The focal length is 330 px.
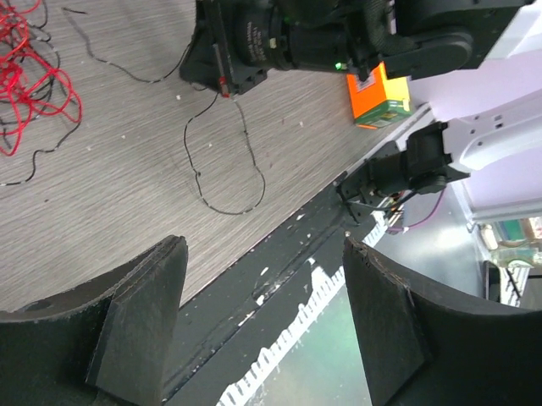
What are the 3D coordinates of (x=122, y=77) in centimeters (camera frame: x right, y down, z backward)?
(-15.1, -12.9, -33.3)

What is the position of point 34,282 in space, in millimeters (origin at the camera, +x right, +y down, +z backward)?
(-189, 62, -261)

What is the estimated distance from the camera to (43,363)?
0.056 meters

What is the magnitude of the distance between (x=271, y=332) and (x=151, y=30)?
0.366m

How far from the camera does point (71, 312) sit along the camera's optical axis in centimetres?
6.7

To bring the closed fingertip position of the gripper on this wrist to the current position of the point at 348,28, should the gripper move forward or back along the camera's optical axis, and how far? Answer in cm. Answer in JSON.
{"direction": "forward", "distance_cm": 7.6}

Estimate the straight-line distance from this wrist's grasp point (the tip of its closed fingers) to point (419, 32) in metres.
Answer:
0.175

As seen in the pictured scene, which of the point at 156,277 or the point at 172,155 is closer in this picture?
the point at 156,277

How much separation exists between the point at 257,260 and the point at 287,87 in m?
0.252

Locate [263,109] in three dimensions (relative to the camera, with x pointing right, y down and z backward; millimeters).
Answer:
(-11, -127, -442)

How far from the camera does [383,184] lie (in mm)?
529

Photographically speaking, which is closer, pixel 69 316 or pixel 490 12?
pixel 69 316

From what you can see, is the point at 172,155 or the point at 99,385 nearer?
the point at 99,385

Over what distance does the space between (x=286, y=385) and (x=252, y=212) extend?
20.7cm

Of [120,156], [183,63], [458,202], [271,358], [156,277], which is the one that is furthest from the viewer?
[458,202]

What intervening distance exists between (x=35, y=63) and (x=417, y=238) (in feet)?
2.004

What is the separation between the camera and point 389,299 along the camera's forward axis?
95mm

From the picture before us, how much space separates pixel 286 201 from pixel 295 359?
7.72 inches

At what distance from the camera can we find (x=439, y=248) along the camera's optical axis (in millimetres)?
662

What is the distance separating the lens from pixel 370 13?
211 mm

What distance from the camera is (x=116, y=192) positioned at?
0.311m

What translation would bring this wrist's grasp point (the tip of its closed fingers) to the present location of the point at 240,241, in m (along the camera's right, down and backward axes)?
(-0.033, 0.024, -0.235)

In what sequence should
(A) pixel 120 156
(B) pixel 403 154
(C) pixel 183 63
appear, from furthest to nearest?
(B) pixel 403 154 > (C) pixel 183 63 > (A) pixel 120 156

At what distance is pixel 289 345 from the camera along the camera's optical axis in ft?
1.308

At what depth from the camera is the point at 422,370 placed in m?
0.075

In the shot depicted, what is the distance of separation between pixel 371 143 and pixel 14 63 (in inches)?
19.56

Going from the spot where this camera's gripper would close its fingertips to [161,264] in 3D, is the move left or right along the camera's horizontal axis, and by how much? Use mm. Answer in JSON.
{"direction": "left", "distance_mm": 34}
